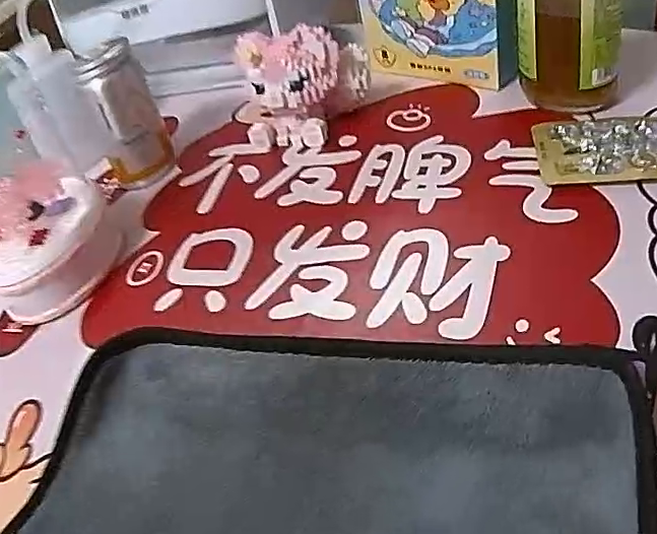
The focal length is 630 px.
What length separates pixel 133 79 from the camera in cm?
43.7

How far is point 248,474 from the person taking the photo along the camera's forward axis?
267 mm

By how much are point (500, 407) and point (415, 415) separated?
0.123 feet

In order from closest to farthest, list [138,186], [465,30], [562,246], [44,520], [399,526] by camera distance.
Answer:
[399,526] → [44,520] → [562,246] → [465,30] → [138,186]

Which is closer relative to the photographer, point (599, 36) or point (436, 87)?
point (599, 36)

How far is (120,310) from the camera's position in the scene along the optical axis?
15.20 inches

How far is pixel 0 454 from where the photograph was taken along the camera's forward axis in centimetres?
33.3

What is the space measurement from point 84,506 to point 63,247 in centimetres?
17.5

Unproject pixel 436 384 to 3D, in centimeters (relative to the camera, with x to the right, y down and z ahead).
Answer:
(4.9, 5.3, 27.5)

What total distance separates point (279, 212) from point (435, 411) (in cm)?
19.3

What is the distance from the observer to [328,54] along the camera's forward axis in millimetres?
430

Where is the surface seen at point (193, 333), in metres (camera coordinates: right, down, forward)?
(-0.075, 0.033, 0.334)

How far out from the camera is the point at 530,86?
16.84 inches

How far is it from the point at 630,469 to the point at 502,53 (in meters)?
0.339

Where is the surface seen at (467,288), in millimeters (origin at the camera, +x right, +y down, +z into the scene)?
(73, 11, 323)

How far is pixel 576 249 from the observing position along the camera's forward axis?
0.326 m

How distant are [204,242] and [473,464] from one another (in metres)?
0.242

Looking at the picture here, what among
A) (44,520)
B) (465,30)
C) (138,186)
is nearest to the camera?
(44,520)

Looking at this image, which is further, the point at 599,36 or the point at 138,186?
the point at 138,186

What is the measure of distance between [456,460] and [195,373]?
5.70 inches

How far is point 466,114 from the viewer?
1.468 ft

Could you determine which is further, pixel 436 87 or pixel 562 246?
pixel 436 87

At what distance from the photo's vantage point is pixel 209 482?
268mm
